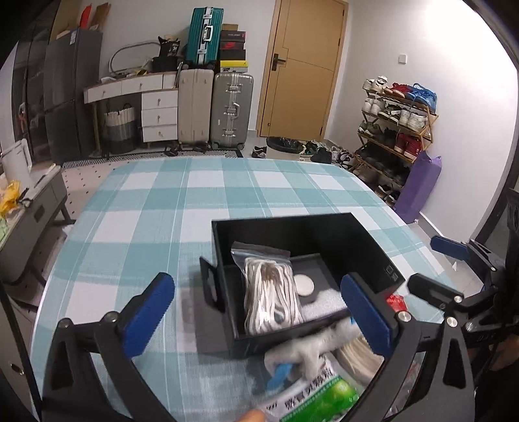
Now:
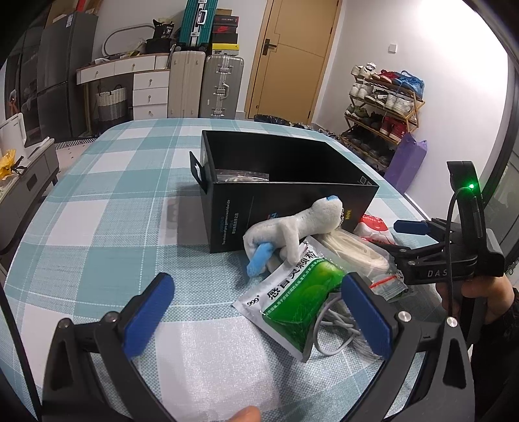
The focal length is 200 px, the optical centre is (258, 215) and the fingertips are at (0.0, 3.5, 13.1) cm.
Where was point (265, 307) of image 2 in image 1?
[282, 415]
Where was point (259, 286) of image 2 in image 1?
[278, 395]
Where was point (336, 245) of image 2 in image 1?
[353, 356]
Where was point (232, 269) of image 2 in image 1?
[253, 377]
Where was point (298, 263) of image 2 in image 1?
[315, 379]
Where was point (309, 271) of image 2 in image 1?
[324, 391]
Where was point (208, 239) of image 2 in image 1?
[229, 351]
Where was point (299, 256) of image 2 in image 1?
[317, 373]
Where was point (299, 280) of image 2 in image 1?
[314, 397]
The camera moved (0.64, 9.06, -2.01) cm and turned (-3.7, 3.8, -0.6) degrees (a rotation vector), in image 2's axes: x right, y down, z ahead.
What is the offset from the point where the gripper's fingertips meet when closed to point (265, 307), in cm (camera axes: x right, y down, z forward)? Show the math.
Match in image 1: (282, 415)
Lens distortion: too large to triangulate
Depth ≈ 13.1 cm
Right of the camera ≈ 0.5 cm
Down from the camera ≈ 6.5 cm
From the fingertips = (right, down, depth) - fingertips = (0.5, 6.5, 13.1) - (0.0, 3.5, 13.1) = (0.5, 3.0, 0.0) cm
Between the fingers? no
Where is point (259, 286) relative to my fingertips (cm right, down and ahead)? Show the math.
Match in image 1: (278, 395)
Lens distortion: too large to triangulate
Depth ≈ 14.6 cm
Right of the camera ≈ 0.1 cm
Down from the camera ≈ 5.4 cm
From the fingertips = (right, down, depth) - fingertips = (0.1, 5.4, 14.6) - (0.0, 3.5, 13.1) = (0.1, 1.9, 1.5) cm
Between the fingers? no
